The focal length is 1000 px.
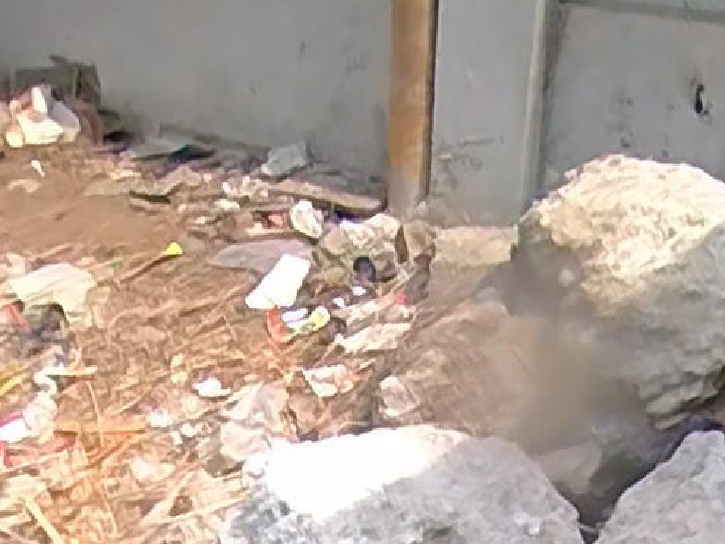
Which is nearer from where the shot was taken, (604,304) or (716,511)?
(716,511)

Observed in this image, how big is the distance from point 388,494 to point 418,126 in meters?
0.893

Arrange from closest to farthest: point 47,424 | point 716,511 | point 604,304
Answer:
point 716,511 → point 604,304 → point 47,424

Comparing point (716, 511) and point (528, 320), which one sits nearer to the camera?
point (716, 511)

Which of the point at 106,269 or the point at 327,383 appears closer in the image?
the point at 327,383

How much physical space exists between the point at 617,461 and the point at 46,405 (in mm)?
733

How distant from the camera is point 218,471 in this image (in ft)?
3.870

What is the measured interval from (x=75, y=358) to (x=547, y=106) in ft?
2.677

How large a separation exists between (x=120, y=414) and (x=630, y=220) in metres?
0.694

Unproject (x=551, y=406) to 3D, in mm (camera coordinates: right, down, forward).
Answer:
(213, 153, 1141)

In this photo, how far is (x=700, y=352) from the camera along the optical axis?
42.35 inches

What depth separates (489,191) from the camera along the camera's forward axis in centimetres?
167.7

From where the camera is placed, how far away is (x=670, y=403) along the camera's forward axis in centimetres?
109.3

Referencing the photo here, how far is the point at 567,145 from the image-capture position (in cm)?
160.8

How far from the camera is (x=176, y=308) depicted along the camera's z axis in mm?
1524

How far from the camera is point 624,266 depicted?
116.5 centimetres

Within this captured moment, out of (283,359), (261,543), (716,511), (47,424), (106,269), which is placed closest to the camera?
(261,543)

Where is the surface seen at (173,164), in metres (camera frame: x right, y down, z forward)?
(-0.380, -0.214, 2.014)

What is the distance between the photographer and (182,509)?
113.0cm

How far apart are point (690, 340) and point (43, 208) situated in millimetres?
1222

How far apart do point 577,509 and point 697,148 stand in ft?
2.225

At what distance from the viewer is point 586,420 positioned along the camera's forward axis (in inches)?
44.06

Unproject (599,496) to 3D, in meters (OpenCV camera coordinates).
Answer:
(0.243, 0.230, 1.032)
